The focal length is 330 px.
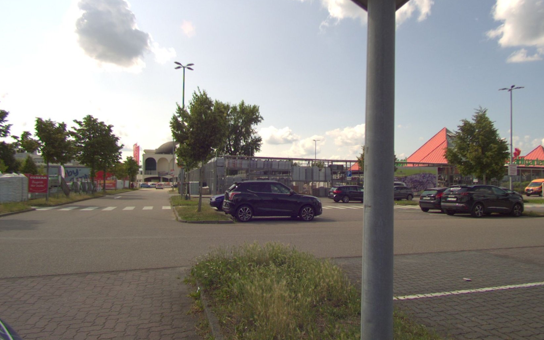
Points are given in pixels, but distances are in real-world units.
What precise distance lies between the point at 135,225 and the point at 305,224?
604 cm

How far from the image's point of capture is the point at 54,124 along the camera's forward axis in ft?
69.8

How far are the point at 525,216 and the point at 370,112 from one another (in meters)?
19.7

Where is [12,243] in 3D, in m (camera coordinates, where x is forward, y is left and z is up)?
(7.69, 6.05, -1.66)

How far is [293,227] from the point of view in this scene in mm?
11502

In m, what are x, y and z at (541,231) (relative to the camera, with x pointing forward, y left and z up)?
(11.34, -9.19, -2.03)

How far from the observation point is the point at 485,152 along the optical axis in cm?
1992

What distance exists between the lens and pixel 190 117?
14205mm

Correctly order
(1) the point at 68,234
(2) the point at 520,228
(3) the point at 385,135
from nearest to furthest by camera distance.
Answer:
(3) the point at 385,135, (1) the point at 68,234, (2) the point at 520,228

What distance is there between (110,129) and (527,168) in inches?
2829

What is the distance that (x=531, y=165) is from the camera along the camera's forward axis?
6683 centimetres

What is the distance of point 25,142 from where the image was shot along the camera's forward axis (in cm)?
1939

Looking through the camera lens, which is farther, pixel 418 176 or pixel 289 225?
pixel 418 176

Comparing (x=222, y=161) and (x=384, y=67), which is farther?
(x=222, y=161)

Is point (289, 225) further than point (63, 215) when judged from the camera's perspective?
No

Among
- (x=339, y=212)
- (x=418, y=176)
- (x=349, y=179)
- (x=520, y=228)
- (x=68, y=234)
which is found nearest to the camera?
(x=68, y=234)

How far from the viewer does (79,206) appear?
21065 mm

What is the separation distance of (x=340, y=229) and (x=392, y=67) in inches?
359

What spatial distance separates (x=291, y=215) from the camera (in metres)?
13.2

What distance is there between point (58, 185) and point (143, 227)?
66.8ft

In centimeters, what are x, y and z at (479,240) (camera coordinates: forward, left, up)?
(910, -569, -188)

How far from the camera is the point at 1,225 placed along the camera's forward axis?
10.7 metres

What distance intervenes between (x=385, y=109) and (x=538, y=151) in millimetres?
93518
